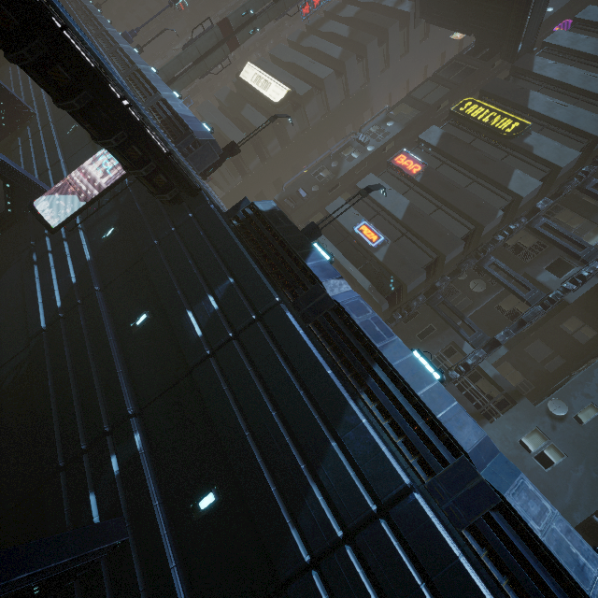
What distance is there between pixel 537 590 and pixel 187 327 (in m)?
10.6

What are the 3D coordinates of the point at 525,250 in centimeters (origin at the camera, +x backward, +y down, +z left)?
(-2016, -324, -1527)

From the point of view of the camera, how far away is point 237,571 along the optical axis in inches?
281

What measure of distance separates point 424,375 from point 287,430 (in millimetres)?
4043

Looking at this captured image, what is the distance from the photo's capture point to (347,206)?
73.4 ft

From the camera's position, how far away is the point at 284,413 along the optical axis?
26.5 ft

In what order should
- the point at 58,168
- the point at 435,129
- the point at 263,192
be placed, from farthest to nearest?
the point at 263,192
the point at 435,129
the point at 58,168

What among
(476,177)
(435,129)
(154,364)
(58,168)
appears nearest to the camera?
(154,364)

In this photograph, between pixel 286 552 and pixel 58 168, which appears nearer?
pixel 286 552

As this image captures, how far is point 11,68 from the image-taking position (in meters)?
30.8

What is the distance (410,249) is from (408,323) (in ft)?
16.6

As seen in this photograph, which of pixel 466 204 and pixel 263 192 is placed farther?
pixel 263 192

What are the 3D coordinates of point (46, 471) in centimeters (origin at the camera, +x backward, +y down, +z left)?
(-970, 559, 820)

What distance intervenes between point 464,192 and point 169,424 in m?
21.3

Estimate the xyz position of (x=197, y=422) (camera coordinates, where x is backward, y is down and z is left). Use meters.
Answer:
(-8.98, 3.72, 3.04)

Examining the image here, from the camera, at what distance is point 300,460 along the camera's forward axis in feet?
24.7

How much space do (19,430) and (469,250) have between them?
2598 cm

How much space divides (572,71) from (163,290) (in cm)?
3045

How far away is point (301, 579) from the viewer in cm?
657

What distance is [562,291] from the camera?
16547 millimetres

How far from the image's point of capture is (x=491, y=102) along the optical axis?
2248cm

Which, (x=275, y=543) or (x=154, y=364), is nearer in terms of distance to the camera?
(x=275, y=543)

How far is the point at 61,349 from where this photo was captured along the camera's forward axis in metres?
11.8
